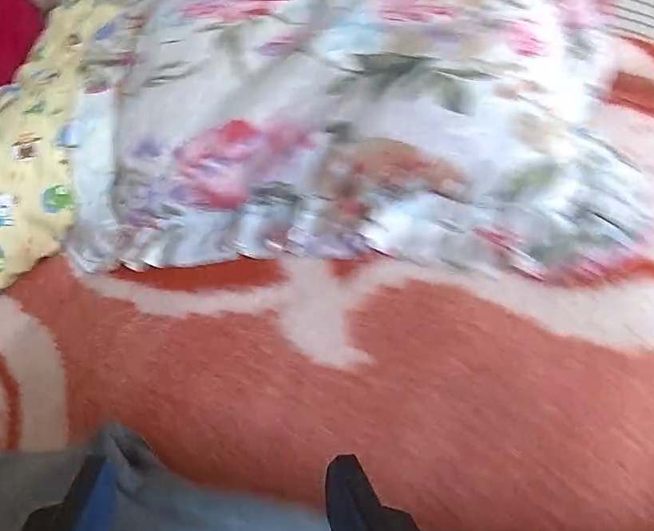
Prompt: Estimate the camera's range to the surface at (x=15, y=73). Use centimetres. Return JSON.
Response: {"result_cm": 51.3}

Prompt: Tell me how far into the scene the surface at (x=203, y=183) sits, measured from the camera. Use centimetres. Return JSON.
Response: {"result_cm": 37.1}

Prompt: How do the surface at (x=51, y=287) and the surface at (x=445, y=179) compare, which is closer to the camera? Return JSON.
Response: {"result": "surface at (x=445, y=179)"}

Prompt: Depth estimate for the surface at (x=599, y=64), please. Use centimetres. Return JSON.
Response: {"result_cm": 34.0}

